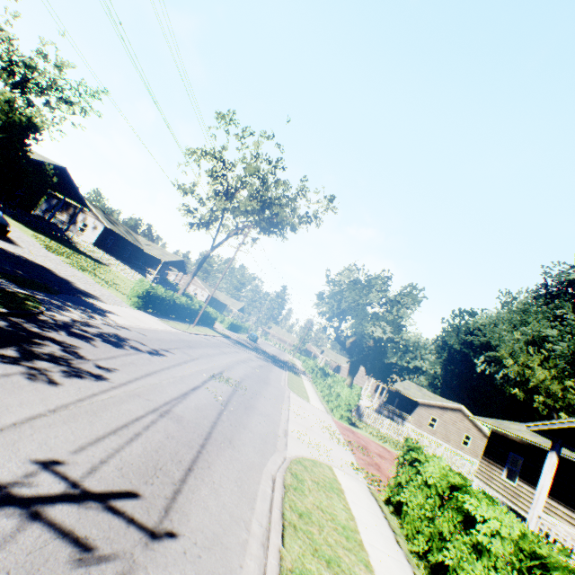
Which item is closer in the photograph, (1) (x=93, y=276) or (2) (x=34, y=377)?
(2) (x=34, y=377)

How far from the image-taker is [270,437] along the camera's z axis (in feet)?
31.5

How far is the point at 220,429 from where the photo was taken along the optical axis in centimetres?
823

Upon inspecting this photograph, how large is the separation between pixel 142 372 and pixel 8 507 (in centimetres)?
638

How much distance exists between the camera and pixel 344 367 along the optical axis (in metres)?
72.1

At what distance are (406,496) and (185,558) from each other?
7014 mm

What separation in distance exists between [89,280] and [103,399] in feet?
58.5

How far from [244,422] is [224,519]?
5023 mm

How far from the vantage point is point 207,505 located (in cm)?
491

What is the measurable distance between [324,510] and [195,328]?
78.5 ft

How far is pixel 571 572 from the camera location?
403cm

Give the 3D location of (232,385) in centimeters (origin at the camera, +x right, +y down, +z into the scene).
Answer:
(-265, 473, 1381)

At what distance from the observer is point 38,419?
481 cm

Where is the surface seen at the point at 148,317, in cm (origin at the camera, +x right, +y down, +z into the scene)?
(-983, 213, 2036)

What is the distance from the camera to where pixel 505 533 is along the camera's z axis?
5.21 meters

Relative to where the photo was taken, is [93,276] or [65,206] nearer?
[93,276]

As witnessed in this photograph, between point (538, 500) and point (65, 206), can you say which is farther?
point (65, 206)

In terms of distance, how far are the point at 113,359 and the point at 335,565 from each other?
8.04m

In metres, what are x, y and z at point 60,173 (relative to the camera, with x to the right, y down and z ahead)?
(-22.75, -11.40, 28.83)

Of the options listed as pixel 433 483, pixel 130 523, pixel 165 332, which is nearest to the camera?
pixel 130 523

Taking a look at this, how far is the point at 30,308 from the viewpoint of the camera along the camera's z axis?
9.53 metres

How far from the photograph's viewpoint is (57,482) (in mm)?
3828

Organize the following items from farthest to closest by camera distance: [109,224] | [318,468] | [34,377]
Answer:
[109,224]
[318,468]
[34,377]
